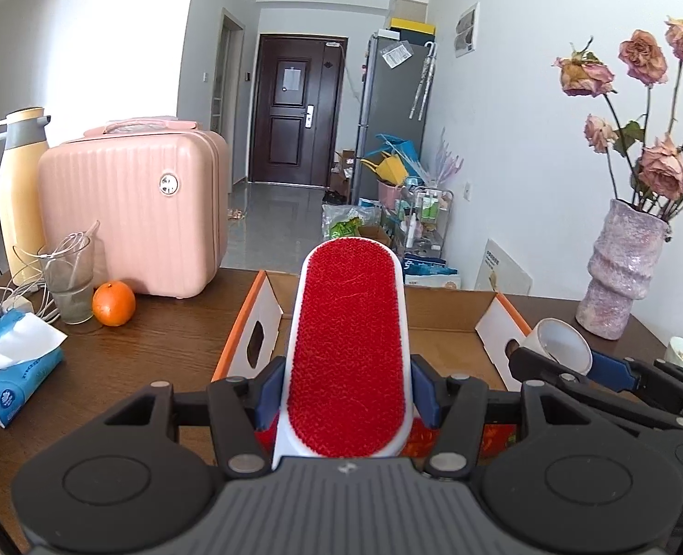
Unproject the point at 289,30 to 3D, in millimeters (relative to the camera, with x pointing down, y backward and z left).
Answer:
(-3197, -3601, 685)

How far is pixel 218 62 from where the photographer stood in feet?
9.503

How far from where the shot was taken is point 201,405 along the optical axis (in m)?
0.093

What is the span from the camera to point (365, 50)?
374.4 centimetres

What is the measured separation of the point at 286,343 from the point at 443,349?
0.204 m

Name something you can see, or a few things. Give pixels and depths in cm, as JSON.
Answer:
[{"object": "box", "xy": [258, 312], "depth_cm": 37.8}, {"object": "table", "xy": [166, 340], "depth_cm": 38.8}, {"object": "red brush", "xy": [348, 340], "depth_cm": 14.3}]

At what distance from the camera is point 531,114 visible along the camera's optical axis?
1.103 meters

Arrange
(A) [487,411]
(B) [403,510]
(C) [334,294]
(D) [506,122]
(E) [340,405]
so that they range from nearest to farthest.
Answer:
(B) [403,510] → (A) [487,411] → (E) [340,405] → (C) [334,294] → (D) [506,122]

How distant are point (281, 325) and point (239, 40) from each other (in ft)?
13.111

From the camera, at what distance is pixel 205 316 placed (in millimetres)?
446

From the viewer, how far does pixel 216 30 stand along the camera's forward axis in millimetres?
2440

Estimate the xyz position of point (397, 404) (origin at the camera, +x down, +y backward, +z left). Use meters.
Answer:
(0.047, -0.121, -0.021)

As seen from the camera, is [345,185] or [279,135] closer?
[345,185]

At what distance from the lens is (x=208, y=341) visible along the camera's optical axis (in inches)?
15.74

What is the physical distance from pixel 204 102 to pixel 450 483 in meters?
3.375

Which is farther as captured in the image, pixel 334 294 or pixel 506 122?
pixel 506 122

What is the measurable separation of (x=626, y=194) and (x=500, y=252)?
27.99 inches

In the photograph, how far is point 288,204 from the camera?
3801mm
